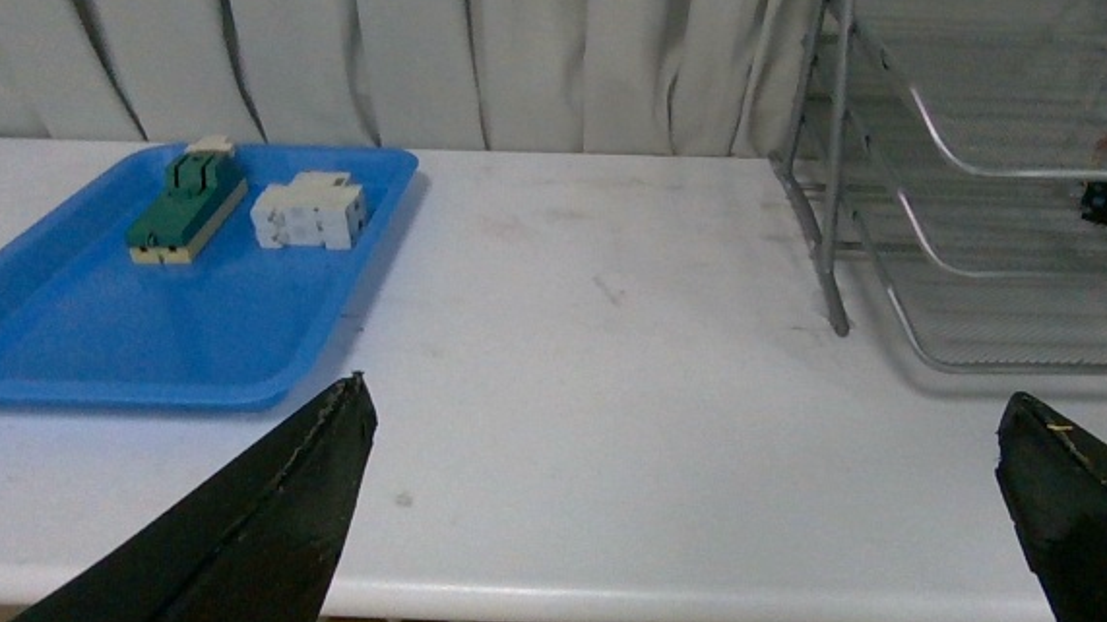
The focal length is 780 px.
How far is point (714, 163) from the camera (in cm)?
77.1
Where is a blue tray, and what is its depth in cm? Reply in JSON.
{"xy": [86, 326], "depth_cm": 53.7}
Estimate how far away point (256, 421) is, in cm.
46.0
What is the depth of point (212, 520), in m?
0.072
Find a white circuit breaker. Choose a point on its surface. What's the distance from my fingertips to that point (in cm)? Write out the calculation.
Where the fingertips would meet: at (672, 385), depth: about 10.2 cm
White circuit breaker: at (318, 210), depth: about 60.7 cm
Forward = object depth - fingertip depth = 60.7 - 10.2 = 50.5 cm
Right of the fingertips: about -23.3 cm
Down from the fingertips: about -3.1 cm
Distance = sqrt(forward^2 + right^2 + down^2) = sqrt(50.5^2 + (-23.3)^2 + (-3.1)^2) = 55.7 cm
